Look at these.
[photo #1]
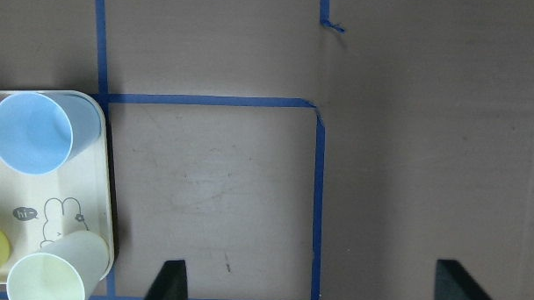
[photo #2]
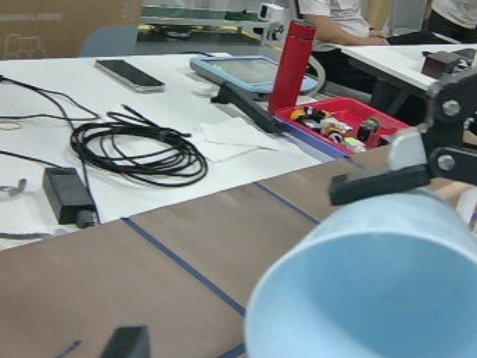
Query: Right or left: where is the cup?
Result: Right.
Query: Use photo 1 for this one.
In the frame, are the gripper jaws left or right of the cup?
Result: Right.
